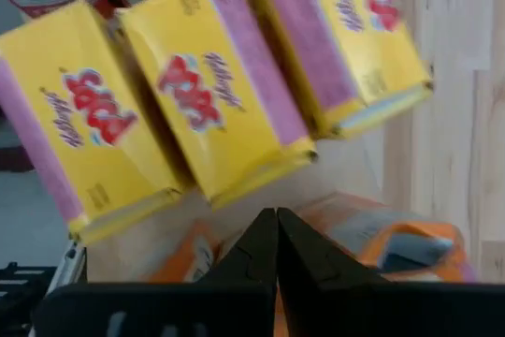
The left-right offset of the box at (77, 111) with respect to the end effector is 63 mm left.
